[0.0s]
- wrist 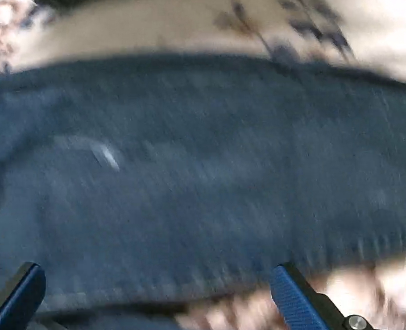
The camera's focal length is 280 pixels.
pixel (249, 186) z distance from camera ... 17.7 centimetres
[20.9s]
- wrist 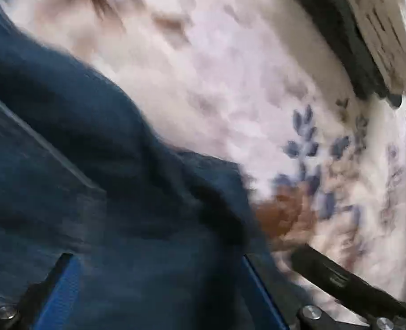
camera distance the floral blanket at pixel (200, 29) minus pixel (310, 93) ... -8.4 centimetres
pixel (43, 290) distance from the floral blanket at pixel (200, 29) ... 18.5 centimetres
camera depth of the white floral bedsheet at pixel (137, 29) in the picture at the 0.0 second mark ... 20.3 centimetres
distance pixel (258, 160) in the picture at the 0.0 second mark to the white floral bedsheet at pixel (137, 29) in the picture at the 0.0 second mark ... 14.2 centimetres
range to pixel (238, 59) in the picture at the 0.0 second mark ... 19.3 centimetres
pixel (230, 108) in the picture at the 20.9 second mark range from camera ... 20.1 centimetres
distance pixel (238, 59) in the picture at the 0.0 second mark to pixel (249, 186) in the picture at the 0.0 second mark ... 9.4 centimetres
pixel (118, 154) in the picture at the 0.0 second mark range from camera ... 18.5 centimetres
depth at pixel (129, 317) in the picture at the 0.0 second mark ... 16.1 centimetres
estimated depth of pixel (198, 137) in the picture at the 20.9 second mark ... 18.6 centimetres
